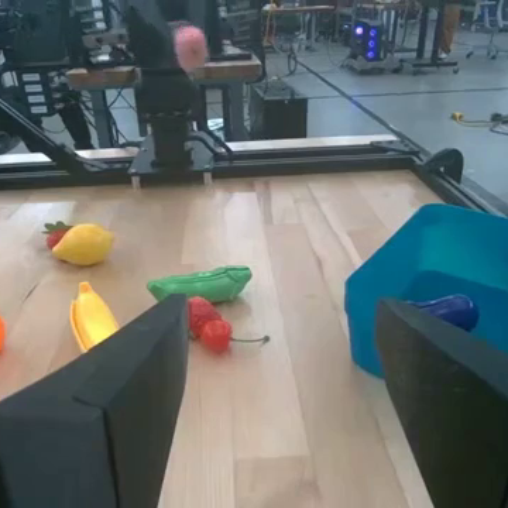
> how far left-right is the purple eggplant located at (456, 309) relative to the hand
(A) 157 mm right
(B) 157 mm left
(A)
> Along the gripper's forward direction, how far do the fingertips have left to the purple eggplant located at (456, 309)?
(A) 371 mm
(B) 219 mm
(C) 129 mm
(B)
> Work out how far left or right the blue tupperware located at (500, 260) is from the claw.
(A) 227 mm left
(B) 227 mm right
(B)
> Tell me how much farther the gripper must advance to line up with the blue tupperware located at (500, 260).
(A) 291 mm
(B) 146 mm
(A)
